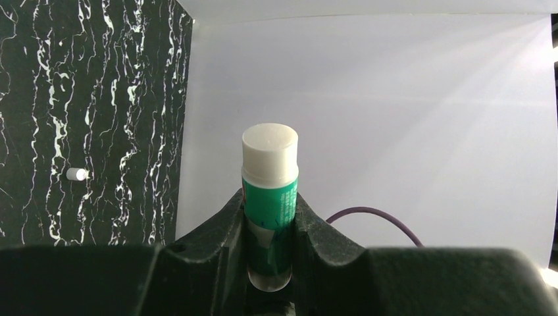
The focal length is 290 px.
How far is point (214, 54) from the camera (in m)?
0.87
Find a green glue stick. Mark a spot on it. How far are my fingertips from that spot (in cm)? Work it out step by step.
Where the fingertips would meet: pixel (269, 194), depth: about 14.9 cm
Green glue stick: pixel (270, 138), depth: about 8.7 cm
Ahead = object depth - fingertip depth = 8.7 - 14.9 = -6.2 cm
Right of the fingertips: about 0.1 cm
Down from the fingertips: about -2.4 cm
Total distance = sqrt(ahead^2 + right^2 + down^2) = sqrt((-6.2)^2 + 0.1^2 + (-2.4)^2) = 6.6 cm
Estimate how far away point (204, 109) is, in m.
0.87
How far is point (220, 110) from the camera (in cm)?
85.8
